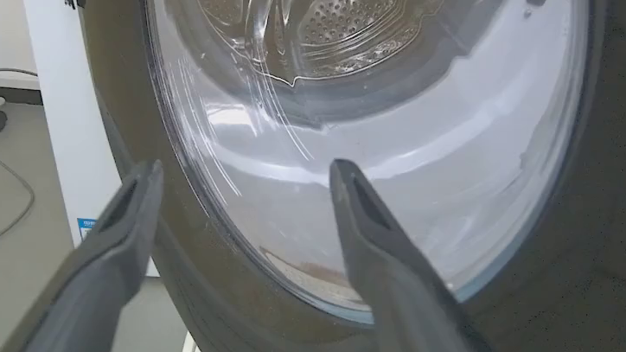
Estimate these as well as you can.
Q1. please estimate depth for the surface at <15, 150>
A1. I'd say 82.9 centimeters.

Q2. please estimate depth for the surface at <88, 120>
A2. I'd say 44.6 centimeters.

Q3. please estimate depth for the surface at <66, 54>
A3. I'd say 39.5 centimeters.

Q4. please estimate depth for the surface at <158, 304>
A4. I'd say 61.2 centimeters.

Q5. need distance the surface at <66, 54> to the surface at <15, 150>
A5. That's roughly 59.0 centimeters.

